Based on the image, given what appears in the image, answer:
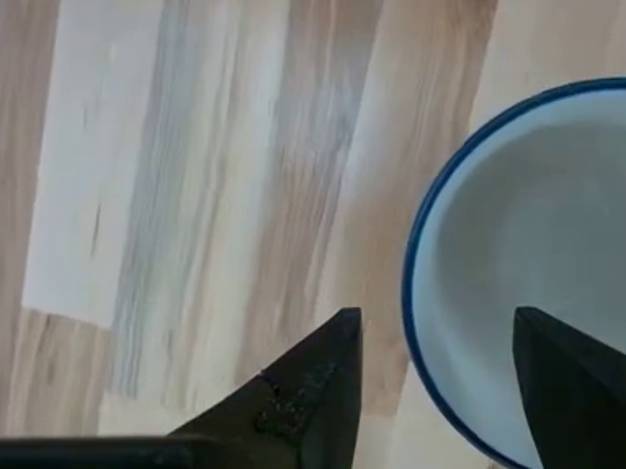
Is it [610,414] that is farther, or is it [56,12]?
[56,12]

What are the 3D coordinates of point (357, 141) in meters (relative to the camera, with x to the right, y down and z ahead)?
(0.018, -0.037, 0.208)

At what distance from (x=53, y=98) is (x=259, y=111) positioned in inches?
3.50

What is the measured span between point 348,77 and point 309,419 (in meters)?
0.168

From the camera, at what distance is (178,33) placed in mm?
224

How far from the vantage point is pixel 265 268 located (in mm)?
218

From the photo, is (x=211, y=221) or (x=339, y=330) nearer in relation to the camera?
(x=339, y=330)

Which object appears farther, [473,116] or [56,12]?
[56,12]

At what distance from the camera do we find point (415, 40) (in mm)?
202

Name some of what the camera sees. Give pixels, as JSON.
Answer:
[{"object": "blue-flowered mug", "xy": [623, 275]}]

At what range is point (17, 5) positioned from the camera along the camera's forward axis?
0.242m

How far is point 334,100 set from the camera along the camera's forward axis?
8.28 inches

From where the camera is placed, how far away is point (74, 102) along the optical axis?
0.773 ft

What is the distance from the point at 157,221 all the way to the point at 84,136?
0.156ft

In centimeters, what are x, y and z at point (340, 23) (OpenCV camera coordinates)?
(1.1, -8.3, 20.9)

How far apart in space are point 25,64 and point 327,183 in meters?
0.139

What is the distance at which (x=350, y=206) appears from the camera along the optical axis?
0.209 m

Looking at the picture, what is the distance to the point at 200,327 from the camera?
0.743 ft
